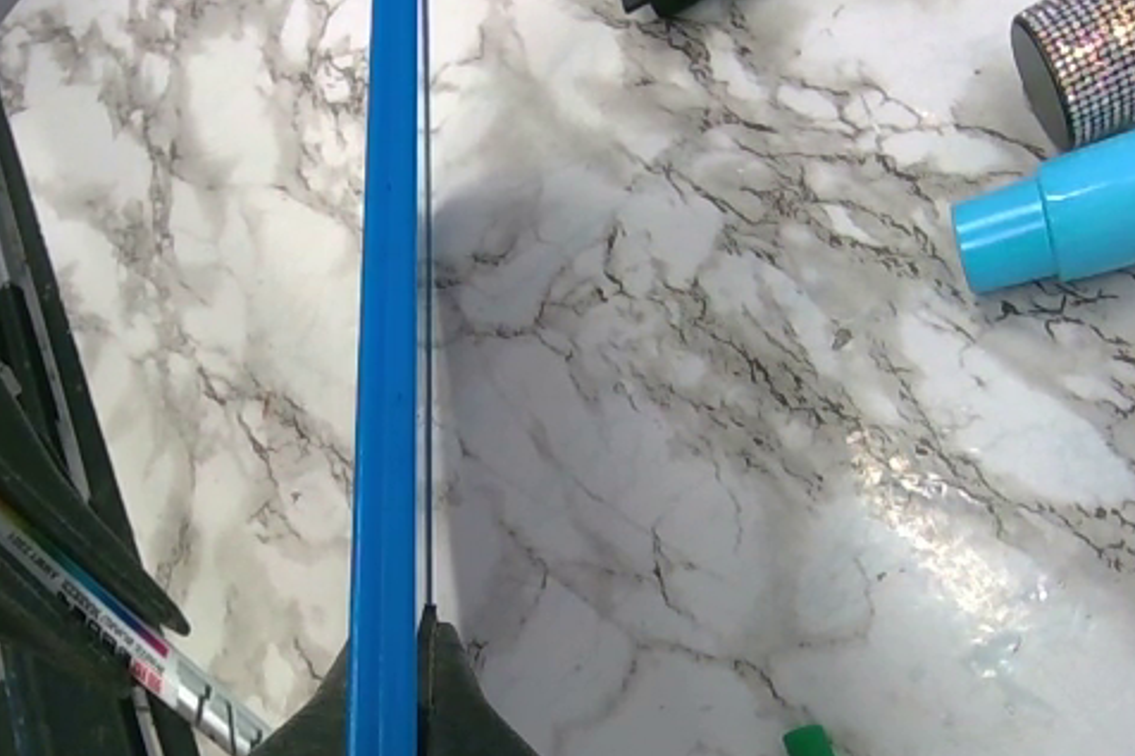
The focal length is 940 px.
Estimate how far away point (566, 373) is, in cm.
32.4
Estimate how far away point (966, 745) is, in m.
0.230
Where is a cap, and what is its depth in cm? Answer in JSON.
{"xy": [1005, 246], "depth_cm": 23.5}
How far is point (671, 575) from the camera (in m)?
0.284
